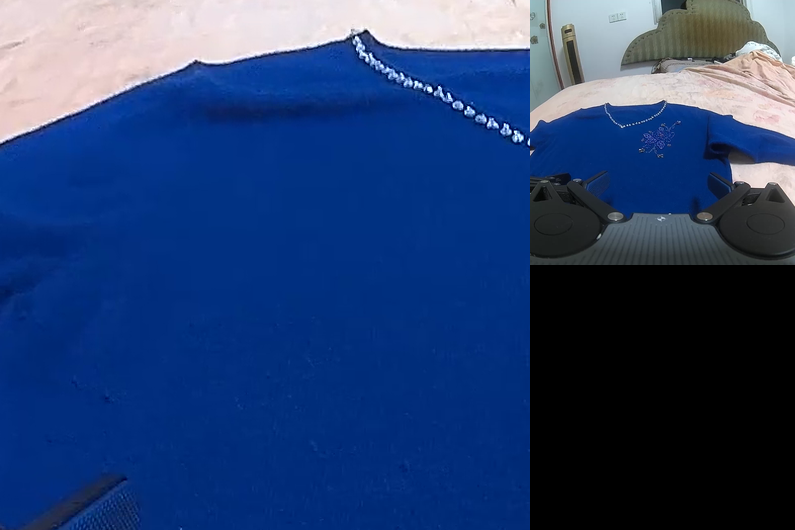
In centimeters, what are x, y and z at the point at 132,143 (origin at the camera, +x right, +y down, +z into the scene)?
(-6.3, -5.7, 34.8)

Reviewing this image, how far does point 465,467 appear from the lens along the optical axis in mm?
183

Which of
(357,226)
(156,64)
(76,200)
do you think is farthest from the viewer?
(156,64)

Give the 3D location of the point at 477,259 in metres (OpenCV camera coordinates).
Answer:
(0.071, -0.002, 0.248)

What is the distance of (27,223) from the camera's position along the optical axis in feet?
0.977

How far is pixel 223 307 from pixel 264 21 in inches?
10.81

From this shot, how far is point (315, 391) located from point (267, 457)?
1.02 inches

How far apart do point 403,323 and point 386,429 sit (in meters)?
0.042

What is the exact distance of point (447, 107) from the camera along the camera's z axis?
1.088 feet

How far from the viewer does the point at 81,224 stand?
296 mm

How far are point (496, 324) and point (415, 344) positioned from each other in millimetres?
26

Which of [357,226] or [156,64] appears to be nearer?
[357,226]

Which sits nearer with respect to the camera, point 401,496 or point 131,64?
point 401,496

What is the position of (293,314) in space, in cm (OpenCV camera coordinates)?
(0.9, 1.6, 24.0)

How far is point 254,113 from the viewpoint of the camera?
0.352 meters

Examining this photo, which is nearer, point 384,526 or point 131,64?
point 384,526

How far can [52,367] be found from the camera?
0.772 ft

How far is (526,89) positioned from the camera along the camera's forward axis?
0.337 m

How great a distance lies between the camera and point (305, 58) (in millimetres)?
391

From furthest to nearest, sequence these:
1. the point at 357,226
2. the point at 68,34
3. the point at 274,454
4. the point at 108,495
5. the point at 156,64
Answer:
1. the point at 68,34
2. the point at 156,64
3. the point at 357,226
4. the point at 274,454
5. the point at 108,495

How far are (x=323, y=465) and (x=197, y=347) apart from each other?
6.1 centimetres

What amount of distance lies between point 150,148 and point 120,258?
83 millimetres

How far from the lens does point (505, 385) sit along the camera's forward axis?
0.663 ft
